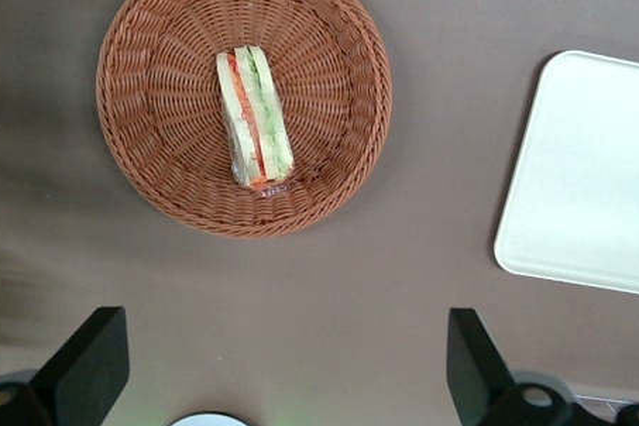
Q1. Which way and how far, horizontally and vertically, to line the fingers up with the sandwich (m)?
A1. left: 0.06 m; up: 0.02 m

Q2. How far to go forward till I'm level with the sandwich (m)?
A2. 0.36 m

